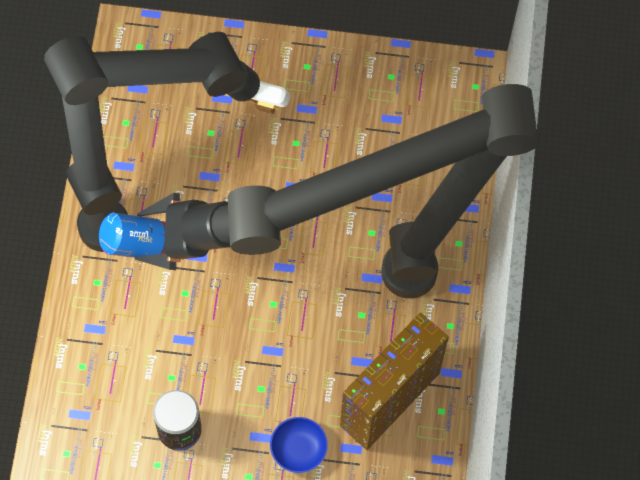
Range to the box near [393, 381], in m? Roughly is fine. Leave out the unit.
3.0

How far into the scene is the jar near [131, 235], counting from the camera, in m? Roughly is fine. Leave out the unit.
3.0

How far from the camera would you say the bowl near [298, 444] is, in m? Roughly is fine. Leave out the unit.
3.1

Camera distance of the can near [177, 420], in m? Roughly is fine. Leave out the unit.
3.0

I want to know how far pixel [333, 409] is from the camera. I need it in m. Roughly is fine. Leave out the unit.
3.2

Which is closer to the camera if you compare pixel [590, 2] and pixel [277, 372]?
pixel [277, 372]

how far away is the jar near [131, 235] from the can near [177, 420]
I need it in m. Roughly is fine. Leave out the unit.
0.3

